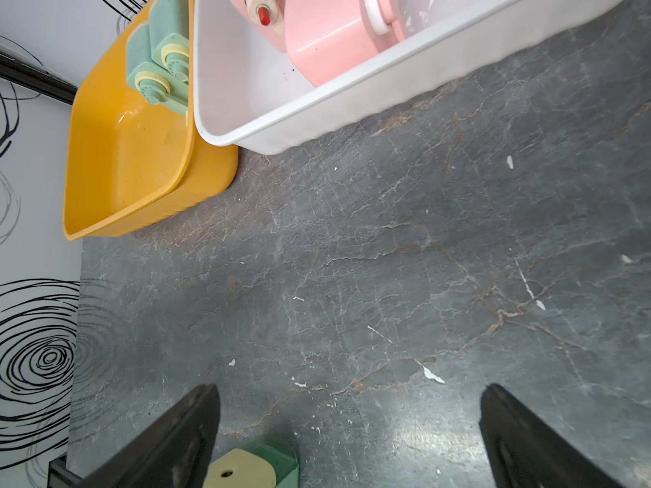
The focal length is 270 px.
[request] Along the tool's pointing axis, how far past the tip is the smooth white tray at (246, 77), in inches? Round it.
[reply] Roughly 11 inches ahead of the tips.
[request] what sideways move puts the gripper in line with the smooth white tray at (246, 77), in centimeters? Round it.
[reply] Something like 12 centimeters to the left.
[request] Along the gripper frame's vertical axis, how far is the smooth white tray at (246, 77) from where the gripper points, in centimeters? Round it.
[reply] Shift 11 centimeters up.
